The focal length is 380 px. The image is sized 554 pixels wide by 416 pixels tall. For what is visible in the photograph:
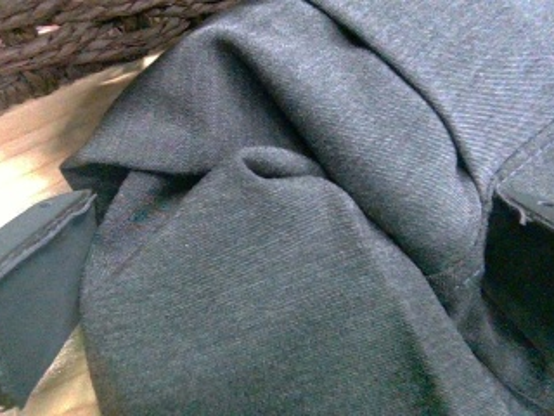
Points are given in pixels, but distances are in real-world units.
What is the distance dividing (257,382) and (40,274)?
4.2cm

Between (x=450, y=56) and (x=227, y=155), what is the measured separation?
0.209 feet

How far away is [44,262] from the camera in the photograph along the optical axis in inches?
2.51

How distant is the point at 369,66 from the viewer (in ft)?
0.271

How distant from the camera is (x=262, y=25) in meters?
0.077

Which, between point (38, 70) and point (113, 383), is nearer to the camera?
point (113, 383)

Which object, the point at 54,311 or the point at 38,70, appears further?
the point at 38,70

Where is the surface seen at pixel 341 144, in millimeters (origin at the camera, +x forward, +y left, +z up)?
(74, -13, 12)

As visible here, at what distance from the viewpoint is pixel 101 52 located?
9.9cm

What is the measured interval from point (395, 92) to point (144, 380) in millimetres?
76

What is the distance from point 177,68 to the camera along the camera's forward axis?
74 millimetres

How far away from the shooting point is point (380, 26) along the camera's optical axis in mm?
86

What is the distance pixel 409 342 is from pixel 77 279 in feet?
0.208

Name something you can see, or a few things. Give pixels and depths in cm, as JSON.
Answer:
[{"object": "grey cloth", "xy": [270, 260], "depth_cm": 6.7}]

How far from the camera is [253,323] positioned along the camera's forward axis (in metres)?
0.066

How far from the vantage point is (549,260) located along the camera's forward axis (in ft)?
0.229

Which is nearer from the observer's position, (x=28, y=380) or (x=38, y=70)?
(x=28, y=380)

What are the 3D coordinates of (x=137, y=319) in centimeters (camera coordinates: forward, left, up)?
(6.9, 2.6, -2.1)
